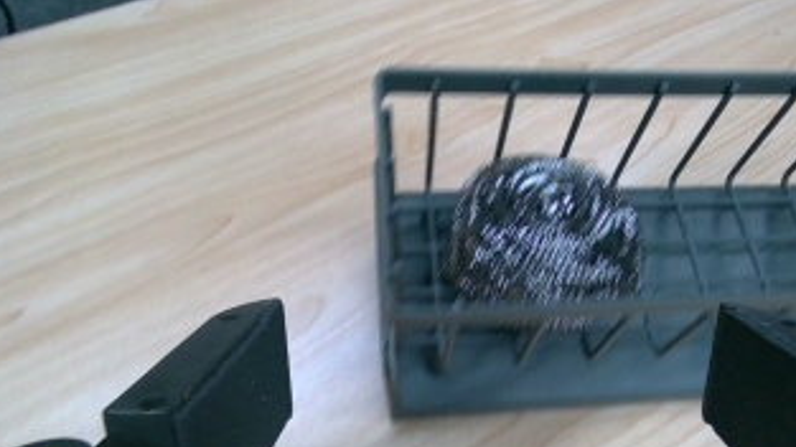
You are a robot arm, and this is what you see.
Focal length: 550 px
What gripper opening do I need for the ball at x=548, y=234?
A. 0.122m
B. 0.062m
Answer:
B. 0.062m
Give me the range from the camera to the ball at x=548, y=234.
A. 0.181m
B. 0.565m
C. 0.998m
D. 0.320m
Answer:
A. 0.181m
